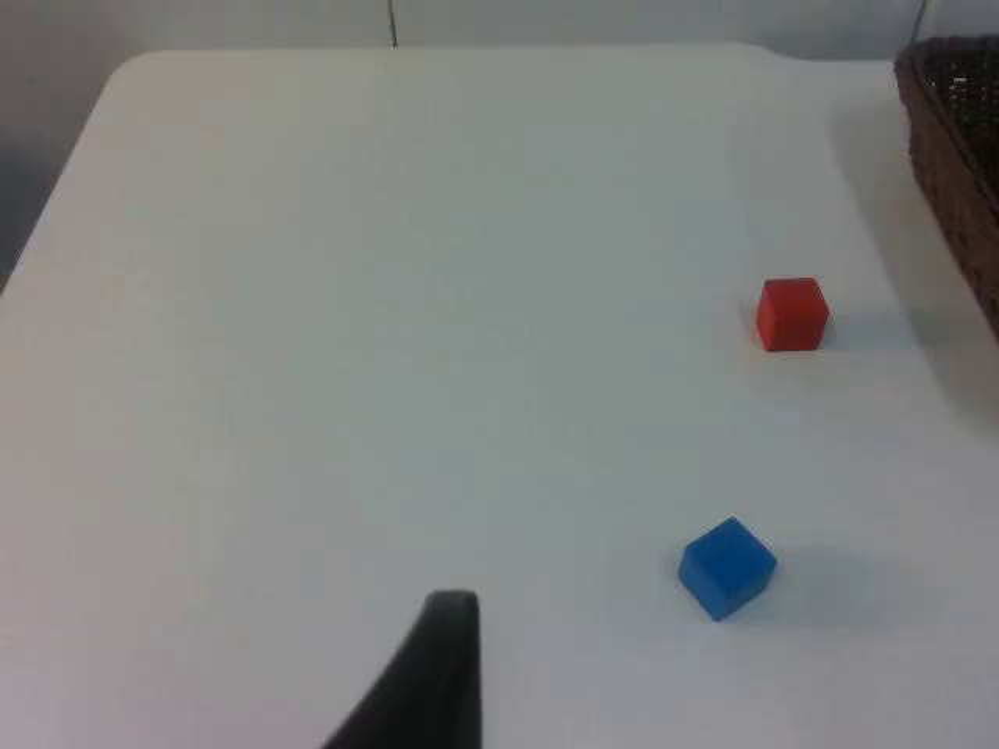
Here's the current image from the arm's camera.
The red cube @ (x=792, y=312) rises 3.0 cm from the tabletop.
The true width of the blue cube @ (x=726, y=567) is 3.8 cm.
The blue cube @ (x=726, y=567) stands 2.7 cm high.
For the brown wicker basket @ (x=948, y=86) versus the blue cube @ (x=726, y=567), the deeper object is the brown wicker basket.
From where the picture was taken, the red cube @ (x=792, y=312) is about 51.3 cm away.
